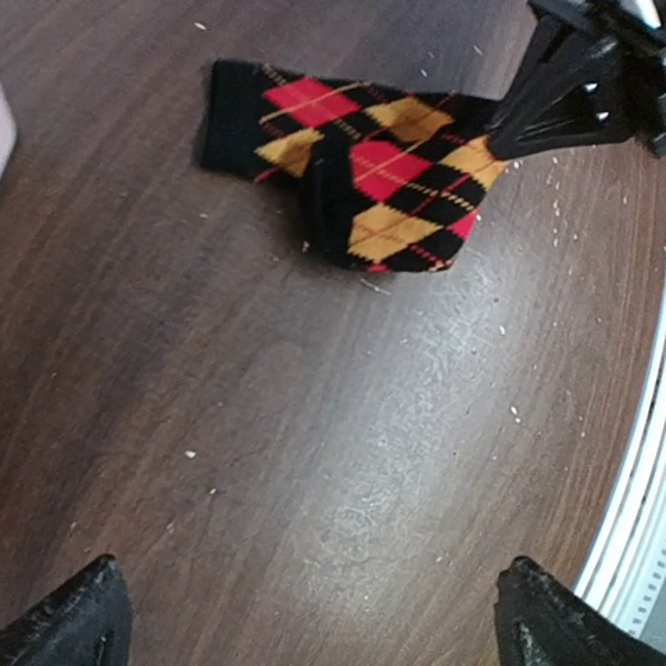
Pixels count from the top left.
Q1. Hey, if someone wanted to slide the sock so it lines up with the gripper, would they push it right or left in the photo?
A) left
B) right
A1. A) left

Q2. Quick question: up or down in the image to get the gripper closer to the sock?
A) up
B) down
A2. A) up

